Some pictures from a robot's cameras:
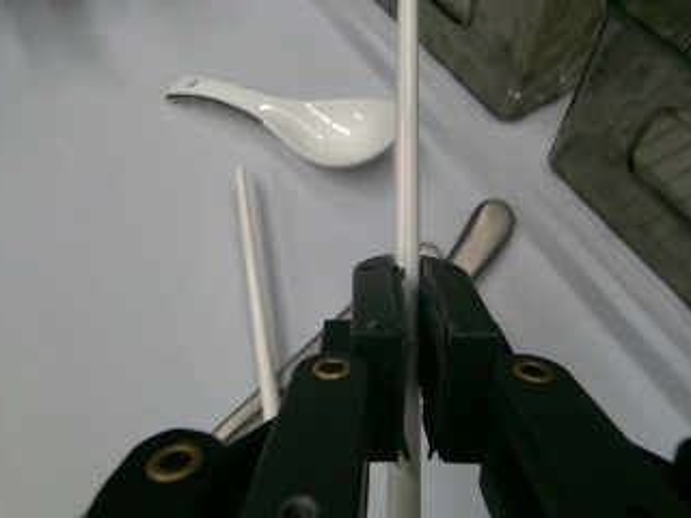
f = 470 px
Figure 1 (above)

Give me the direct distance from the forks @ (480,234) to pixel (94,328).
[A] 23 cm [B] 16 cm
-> B
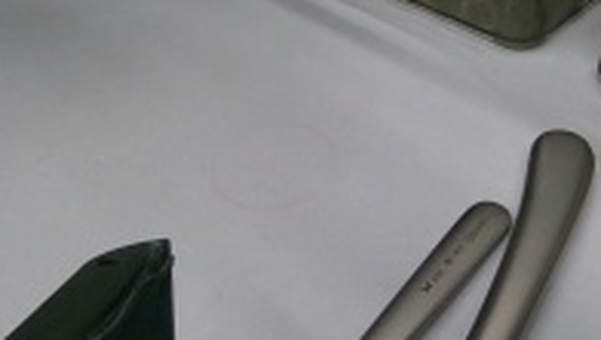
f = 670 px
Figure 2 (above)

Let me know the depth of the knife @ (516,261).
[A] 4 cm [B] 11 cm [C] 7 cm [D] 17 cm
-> D
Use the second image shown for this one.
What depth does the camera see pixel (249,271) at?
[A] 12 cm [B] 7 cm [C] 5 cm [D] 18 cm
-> D
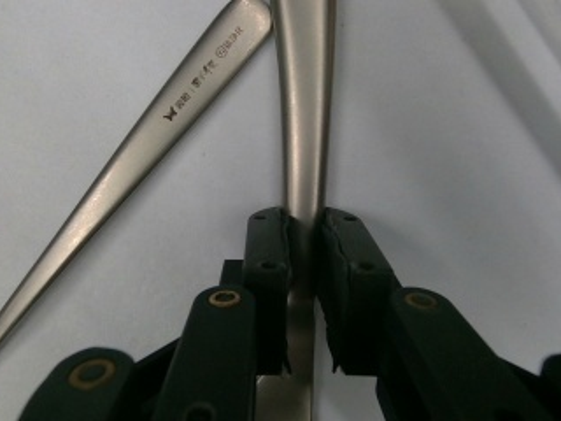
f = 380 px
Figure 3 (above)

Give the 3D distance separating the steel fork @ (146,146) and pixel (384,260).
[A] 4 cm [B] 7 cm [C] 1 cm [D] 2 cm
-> B
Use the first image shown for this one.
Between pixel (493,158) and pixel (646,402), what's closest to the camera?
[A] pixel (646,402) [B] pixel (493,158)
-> A
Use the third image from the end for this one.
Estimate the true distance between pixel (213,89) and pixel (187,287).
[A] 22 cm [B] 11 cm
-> B
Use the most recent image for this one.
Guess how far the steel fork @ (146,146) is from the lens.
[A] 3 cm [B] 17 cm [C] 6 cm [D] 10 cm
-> D
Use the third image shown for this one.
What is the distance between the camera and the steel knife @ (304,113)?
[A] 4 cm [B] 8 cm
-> B
